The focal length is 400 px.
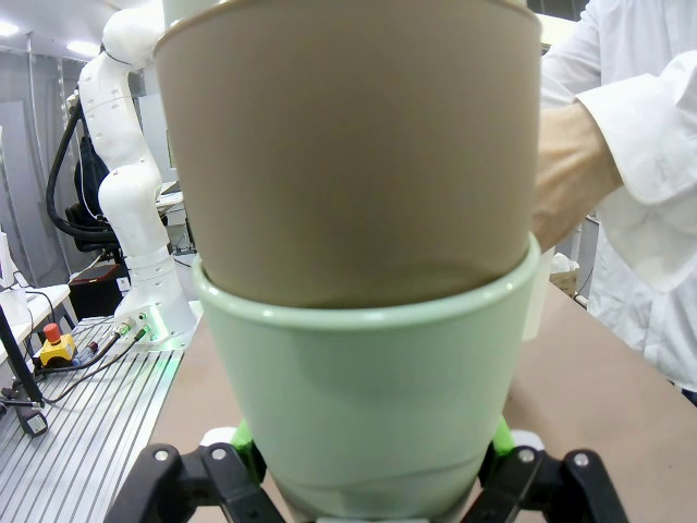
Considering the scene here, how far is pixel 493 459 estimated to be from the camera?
9.3 centimetres

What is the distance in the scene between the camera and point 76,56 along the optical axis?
3.40 metres

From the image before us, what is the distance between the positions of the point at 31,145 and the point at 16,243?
3.373ft

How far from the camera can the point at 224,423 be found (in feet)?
1.34

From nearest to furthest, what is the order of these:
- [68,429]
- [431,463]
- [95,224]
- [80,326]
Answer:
[431,463]
[68,429]
[80,326]
[95,224]

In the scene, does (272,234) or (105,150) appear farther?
(105,150)

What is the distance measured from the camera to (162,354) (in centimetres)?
78.5

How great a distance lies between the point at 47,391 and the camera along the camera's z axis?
0.68 m

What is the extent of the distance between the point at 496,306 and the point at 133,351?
0.92 m

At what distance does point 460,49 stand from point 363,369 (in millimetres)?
48

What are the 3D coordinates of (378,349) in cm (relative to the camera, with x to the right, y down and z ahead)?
(0.6, 1.1, 5.8)

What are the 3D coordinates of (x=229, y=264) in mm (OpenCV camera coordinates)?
(-18, -1, 62)

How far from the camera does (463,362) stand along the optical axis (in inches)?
2.48

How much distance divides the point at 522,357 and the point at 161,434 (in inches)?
16.44

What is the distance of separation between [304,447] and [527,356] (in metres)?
0.40

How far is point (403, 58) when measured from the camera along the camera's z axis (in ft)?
0.14

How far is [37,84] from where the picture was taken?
2.92 meters

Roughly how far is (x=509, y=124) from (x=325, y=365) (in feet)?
0.15

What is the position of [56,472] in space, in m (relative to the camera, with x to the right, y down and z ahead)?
(-0.465, 0.327, 0.474)

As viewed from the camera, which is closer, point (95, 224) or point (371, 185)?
point (371, 185)

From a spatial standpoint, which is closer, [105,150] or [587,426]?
[587,426]

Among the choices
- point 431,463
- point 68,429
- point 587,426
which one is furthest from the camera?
point 68,429

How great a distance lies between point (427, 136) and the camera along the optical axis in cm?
4.8
